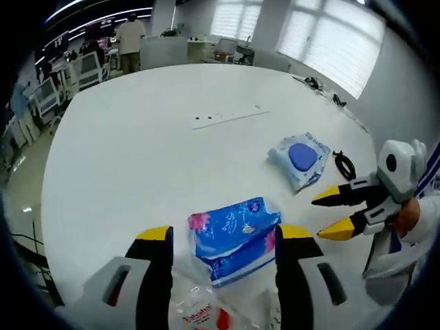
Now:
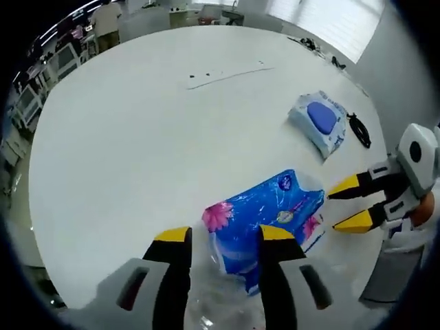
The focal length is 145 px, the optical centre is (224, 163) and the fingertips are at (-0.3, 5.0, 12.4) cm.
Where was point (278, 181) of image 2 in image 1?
[248, 204]
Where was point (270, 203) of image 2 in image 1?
[238, 219]
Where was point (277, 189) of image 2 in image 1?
[246, 210]
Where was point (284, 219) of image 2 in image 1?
[248, 231]
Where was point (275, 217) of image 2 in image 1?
[241, 229]
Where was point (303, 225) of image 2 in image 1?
[265, 238]
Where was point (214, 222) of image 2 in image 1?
[195, 224]
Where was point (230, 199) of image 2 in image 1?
[209, 211]
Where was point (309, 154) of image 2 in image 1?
[281, 187]
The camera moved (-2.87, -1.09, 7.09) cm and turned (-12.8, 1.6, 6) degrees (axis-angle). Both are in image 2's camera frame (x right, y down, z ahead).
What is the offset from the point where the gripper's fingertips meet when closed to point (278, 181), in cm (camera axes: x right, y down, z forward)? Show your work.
Match in image 1: (248, 204)
Lens distortion: small
Without the rotation = (248, 204) rotated by (12.8, -1.6, -6) degrees = (245, 168)
Disparity in x = 245 - 278 = -33 px
Pixels from centre = 245 - 224 = 21 px
Depth = (focal length * move right - pixels from centre * move ahead) / disparity = (145 * (-2.87) - 21 * 7.09) / (-33) = (-416.15 - 148.89) / (-33) = -565.04 / (-33) = 17.1 cm
Right of the camera: about 6.7 cm
Down from the camera: about 2.2 cm
From the fingertips = (right, down, depth) - fingertips = (6.7, 2.2, 17.1) - (-0.3, 5.0, 12.4) = (7.0, -2.8, 4.7) cm
Between the fingers? no
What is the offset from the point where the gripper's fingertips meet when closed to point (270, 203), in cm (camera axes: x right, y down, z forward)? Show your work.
Match in image 1: (238, 219)
Lens distortion: small
Without the rotation = (238, 219) rotated by (12.8, -1.6, -6) degrees = (237, 183)
Disparity in x = 237 - 270 = -33 px
Pixels from centre = 237 - 224 = 13 px
Depth = (focal length * move right - pixels from centre * move ahead) / disparity = (145 * (-2.87) - 13 * 7.09) / (-33) = (-416.15 - 92.17) / (-33) = -508.32 / (-33) = 15.4 cm
Right of the camera: about 5.2 cm
Down from the camera: about 4.5 cm
From the fingertips = (right, down, depth) - fingertips = (5.2, 4.5, 15.4) - (-0.3, 5.0, 12.4) = (5.5, -0.5, 3.0) cm
Between the fingers? no
